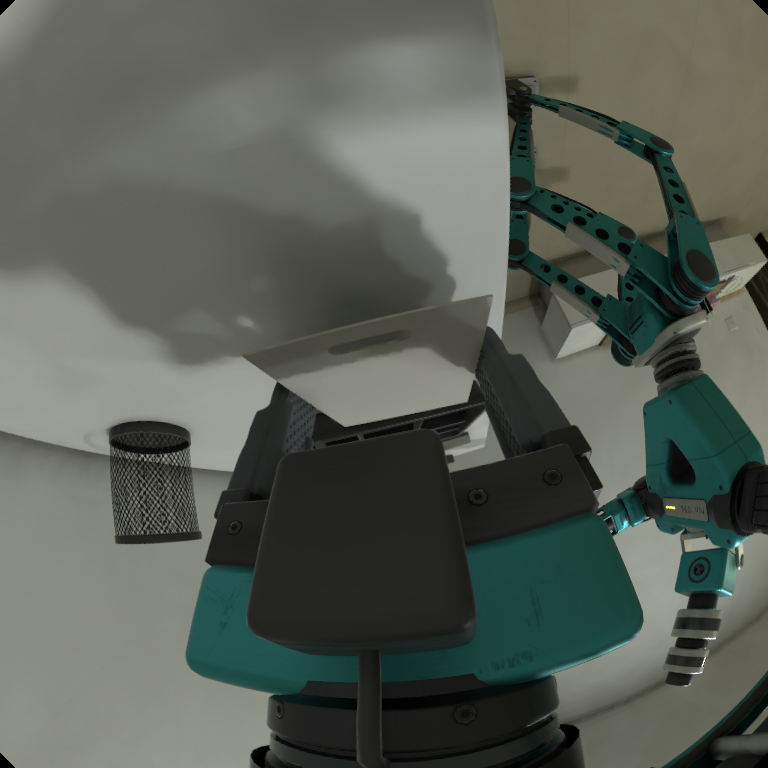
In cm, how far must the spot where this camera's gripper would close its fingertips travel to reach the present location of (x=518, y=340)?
174.4

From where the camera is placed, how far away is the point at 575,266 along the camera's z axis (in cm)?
144.4

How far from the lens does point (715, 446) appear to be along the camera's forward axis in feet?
0.97

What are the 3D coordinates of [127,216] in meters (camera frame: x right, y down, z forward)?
(-0.080, -0.053, 0.068)

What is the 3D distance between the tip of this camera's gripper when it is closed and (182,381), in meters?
0.13

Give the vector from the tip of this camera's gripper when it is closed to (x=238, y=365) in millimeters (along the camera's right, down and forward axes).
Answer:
(-87, -5, 17)

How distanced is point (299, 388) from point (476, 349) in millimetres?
78

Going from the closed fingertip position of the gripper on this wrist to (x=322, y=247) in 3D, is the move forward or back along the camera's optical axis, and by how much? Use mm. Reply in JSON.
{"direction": "back", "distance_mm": 47}

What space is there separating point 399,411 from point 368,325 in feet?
0.36

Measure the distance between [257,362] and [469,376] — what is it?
104mm

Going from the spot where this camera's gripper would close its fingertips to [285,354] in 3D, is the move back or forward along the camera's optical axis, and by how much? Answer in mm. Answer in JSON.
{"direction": "back", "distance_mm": 51}

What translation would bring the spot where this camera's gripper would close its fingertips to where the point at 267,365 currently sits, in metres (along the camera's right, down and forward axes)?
(-0.045, -0.001, -0.046)

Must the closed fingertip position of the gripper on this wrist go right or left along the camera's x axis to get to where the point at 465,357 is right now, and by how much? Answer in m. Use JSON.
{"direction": "right", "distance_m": 0.033}

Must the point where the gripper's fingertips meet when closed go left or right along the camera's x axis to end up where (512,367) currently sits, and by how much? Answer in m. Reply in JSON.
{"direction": "right", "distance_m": 0.045}

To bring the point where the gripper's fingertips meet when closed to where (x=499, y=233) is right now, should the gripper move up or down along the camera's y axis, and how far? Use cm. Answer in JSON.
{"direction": "up", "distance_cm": 5.9}

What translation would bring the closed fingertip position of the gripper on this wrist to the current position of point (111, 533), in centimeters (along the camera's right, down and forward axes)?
(-30.6, 17.3, 8.0)

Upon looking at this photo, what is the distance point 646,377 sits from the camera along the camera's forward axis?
1.41m

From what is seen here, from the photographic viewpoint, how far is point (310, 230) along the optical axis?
4.00 inches

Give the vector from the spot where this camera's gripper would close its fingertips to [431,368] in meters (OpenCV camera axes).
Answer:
(0.019, -0.001, -0.016)

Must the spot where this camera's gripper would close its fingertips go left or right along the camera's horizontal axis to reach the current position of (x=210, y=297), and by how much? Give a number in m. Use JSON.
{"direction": "left", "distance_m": 0.074}
